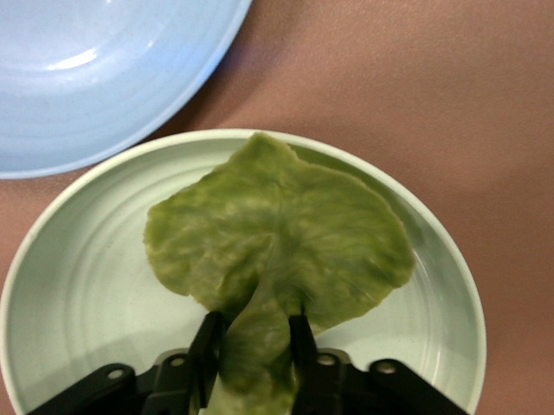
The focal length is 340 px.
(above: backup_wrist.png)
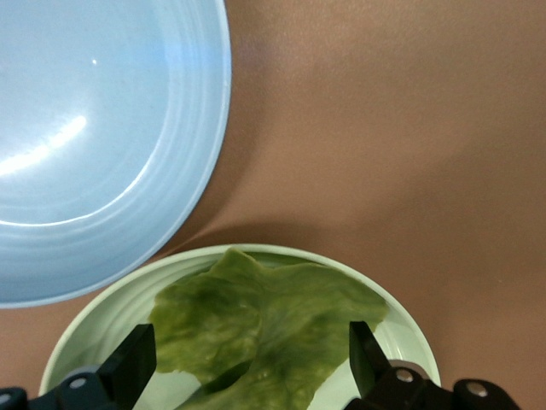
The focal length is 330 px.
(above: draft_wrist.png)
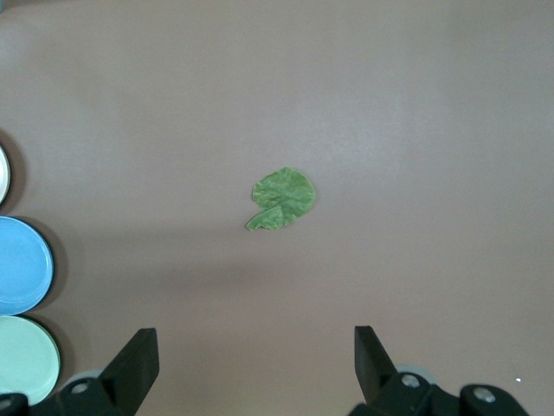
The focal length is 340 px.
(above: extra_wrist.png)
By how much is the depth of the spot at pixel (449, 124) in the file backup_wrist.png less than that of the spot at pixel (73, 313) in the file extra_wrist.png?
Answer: 21.4 in
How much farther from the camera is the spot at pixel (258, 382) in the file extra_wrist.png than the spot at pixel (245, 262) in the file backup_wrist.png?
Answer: 21.9 in
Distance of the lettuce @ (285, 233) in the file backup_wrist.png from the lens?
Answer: 4.8 in
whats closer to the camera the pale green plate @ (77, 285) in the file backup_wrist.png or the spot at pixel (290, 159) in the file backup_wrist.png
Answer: the spot at pixel (290, 159) in the file backup_wrist.png
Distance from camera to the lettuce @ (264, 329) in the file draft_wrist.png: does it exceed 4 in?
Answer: yes
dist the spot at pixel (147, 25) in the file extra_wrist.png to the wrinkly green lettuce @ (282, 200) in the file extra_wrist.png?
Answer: 16.3 in
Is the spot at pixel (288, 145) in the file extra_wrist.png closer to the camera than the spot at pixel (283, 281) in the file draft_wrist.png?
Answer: no
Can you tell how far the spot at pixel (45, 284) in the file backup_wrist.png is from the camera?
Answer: 5.1 in
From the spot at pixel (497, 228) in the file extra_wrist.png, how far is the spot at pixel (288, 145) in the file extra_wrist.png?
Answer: 17.1 in
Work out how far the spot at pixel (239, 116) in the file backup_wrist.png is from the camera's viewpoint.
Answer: 5.4 in
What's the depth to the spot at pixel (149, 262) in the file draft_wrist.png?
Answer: 6.5 in
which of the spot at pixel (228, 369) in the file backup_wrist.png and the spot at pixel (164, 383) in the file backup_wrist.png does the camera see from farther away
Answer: the spot at pixel (228, 369) in the file backup_wrist.png
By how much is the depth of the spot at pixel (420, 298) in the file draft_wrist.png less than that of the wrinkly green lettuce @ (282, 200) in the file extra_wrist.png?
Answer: 18.4 in
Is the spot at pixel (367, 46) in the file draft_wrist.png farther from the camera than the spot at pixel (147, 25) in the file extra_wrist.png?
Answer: no
